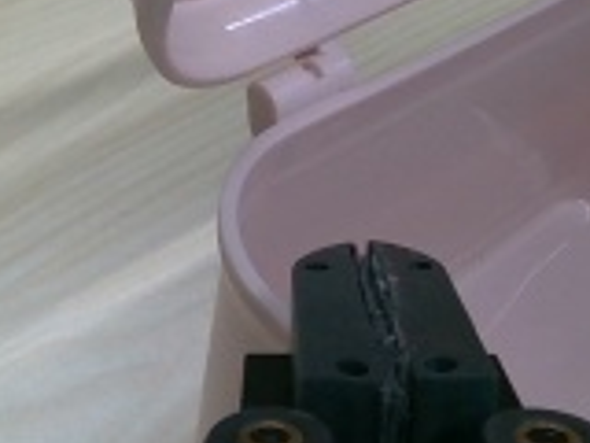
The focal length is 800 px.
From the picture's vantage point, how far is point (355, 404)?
0.079 metres

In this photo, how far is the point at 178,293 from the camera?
26.5cm

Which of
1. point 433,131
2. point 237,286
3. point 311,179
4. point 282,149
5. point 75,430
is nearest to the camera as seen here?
point 237,286

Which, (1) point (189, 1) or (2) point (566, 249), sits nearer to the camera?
(1) point (189, 1)

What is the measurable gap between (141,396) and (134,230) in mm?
63

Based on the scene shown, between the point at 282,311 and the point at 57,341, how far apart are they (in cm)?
16.1

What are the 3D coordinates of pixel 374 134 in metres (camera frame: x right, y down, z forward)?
(0.016, -0.018, 0.167)

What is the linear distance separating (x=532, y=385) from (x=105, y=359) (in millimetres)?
140

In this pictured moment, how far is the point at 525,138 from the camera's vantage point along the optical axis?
0.245 metres

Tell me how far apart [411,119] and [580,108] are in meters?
0.108

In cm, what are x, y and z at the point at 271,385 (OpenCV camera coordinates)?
(-0.3, 1.9, 9.0)

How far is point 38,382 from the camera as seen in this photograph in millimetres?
236

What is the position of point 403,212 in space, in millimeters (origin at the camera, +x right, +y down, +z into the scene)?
(29, -2, 216)

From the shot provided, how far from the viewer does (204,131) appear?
0.313m

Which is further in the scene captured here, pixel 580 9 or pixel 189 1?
pixel 580 9

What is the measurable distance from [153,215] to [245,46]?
163 mm

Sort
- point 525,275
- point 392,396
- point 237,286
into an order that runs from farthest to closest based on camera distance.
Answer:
point 525,275 → point 237,286 → point 392,396

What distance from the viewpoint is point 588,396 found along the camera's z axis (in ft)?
0.876

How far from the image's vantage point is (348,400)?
0.259 feet

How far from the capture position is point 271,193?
140mm

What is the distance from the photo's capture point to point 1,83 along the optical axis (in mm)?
310

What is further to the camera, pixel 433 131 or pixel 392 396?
pixel 433 131

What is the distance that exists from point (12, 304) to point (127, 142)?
0.080 m
